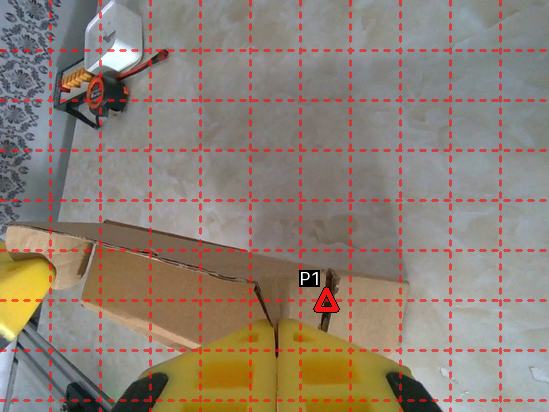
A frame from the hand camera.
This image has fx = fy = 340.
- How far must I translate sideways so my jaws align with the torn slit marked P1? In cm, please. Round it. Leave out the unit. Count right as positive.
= +2
